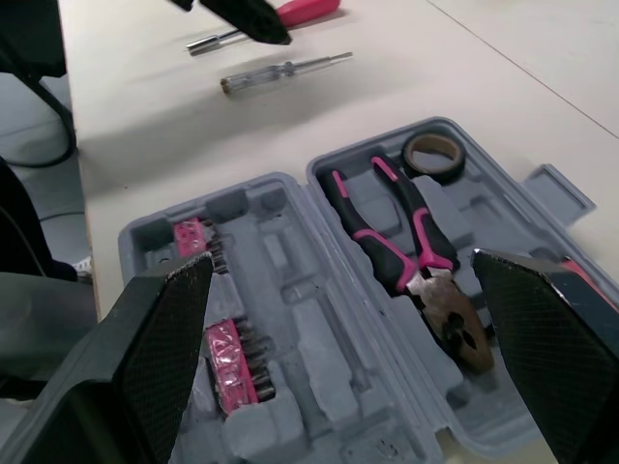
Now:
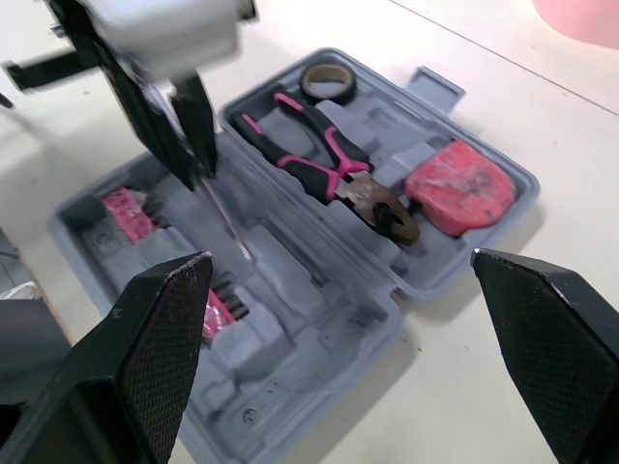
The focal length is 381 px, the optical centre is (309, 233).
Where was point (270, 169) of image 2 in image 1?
[343, 239]
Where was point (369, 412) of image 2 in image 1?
out of view
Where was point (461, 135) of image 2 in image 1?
[577, 256]
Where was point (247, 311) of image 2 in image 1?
[272, 394]
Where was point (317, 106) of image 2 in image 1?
[414, 181]
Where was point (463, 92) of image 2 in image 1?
[593, 206]
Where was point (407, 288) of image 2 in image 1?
[459, 432]
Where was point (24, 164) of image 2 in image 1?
[124, 170]
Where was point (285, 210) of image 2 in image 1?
[346, 291]
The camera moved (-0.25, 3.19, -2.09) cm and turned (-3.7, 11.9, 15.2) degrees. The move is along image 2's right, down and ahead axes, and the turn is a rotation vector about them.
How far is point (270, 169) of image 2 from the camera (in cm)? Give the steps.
Match in image 1: (343, 239)
Lens distortion: small
Without the rotation = (343, 239) rotated by (3.7, -11.9, -15.2) degrees = (262, 216)
Disparity in y = 216 - 169 = 47 px
Pixels from centre = 216 - 233 = -17 px
Depth = (focal length · move down - pixels from centre · move ahead) / disparity = (381 · 3.19 - (-17) · (-2.09)) / 47 = (1215.39 - 35.53) / 47 = 1179.86 / 47 = 25.1 cm
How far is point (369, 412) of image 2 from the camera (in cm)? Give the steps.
Match in image 1: out of view, so can't triangulate
Depth ≈ 18.6 cm
